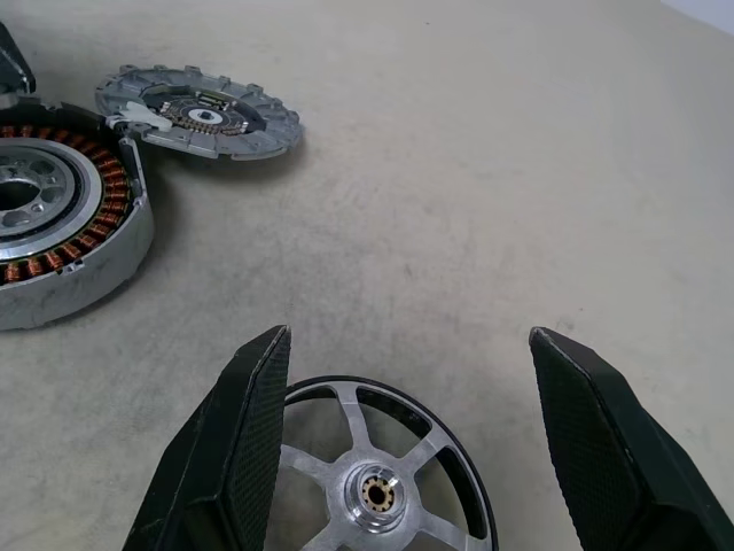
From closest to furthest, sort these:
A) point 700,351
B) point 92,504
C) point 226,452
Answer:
point 226,452 < point 92,504 < point 700,351

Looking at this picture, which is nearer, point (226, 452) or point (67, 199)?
point (226, 452)

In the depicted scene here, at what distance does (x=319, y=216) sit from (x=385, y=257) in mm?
34

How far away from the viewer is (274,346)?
0.310 ft

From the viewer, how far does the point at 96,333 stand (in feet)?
0.448

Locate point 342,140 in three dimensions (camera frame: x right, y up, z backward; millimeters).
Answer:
(-10, 69, -233)

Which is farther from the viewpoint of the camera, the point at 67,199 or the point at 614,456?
the point at 67,199

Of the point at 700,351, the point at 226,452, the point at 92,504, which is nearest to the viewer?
the point at 226,452

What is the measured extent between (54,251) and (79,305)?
1.8cm

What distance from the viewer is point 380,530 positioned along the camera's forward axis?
0.108 m

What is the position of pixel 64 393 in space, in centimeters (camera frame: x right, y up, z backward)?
(-8.2, -3.3, -12.4)

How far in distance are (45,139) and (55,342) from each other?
0.245 ft

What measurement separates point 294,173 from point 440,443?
0.438 feet

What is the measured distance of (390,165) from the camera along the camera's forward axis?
22.9 cm

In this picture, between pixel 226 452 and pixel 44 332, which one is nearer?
pixel 226 452

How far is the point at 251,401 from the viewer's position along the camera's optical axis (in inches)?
3.00

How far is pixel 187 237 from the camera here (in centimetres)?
17.0

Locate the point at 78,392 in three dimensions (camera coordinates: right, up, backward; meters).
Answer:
(-0.079, -0.033, -0.125)

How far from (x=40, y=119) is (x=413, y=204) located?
0.499 ft

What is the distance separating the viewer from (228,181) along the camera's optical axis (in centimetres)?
19.4

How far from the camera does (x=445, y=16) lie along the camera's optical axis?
0.389m

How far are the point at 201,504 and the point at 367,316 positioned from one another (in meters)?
0.110

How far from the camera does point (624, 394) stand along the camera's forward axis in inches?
3.00
